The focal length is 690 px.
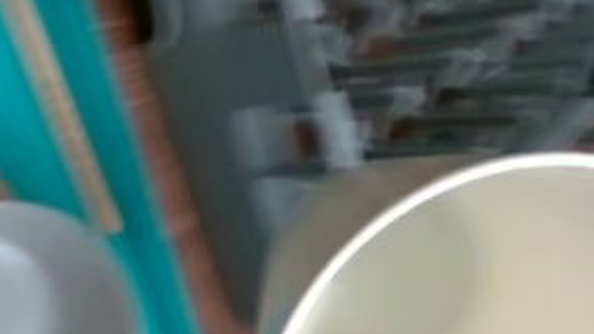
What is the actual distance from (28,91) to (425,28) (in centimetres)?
26.1

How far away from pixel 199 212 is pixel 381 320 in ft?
0.643

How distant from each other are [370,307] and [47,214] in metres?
0.132

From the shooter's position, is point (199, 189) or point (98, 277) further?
point (199, 189)

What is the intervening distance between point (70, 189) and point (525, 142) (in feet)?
1.001

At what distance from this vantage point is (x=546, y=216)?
137mm

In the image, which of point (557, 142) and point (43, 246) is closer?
point (43, 246)

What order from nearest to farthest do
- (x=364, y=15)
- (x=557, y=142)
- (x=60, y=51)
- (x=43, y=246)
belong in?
(x=43, y=246)
(x=60, y=51)
(x=364, y=15)
(x=557, y=142)

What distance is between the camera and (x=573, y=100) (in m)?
0.503

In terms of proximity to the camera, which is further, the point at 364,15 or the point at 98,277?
the point at 364,15

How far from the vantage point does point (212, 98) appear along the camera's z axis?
298mm

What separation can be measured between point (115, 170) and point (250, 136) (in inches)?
2.44

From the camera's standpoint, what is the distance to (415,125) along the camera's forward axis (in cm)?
44.1

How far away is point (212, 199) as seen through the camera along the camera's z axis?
1.073 ft

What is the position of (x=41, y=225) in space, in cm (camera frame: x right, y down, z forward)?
(-9.2, 2.1, 24.1)

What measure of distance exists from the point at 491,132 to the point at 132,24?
255 mm

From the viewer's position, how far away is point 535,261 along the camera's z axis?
143 mm

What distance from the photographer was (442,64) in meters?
0.455

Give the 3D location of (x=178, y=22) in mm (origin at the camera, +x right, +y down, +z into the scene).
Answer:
(-51, -62, 291)

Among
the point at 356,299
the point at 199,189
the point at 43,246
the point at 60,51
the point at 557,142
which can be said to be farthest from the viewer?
the point at 557,142

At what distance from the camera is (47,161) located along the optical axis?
28.1cm

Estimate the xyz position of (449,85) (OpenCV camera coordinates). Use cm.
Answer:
(10.0, -5.4, 46.0)

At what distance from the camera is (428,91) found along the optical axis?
447 mm
